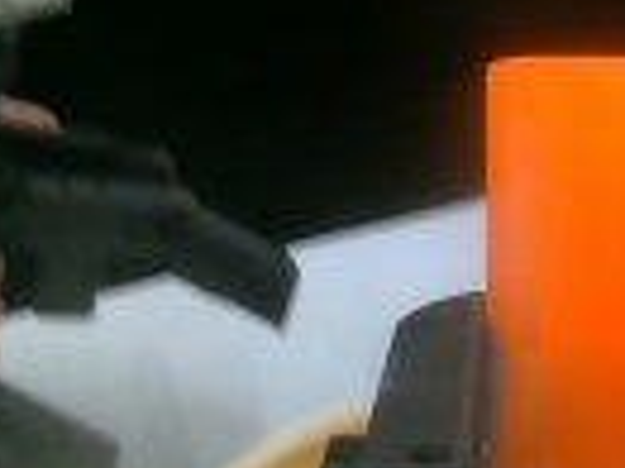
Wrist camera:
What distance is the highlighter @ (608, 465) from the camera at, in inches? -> ~3.0 in
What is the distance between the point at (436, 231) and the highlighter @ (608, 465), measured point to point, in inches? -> ~16.2 in
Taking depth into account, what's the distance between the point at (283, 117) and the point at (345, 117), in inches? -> ~1.9 in
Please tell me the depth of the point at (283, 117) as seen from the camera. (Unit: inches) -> ~33.1 in
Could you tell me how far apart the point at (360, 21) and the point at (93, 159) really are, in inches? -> ~20.7 in
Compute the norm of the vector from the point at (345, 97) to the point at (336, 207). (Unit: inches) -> ~3.6 in
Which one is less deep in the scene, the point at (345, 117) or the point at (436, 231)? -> the point at (436, 231)
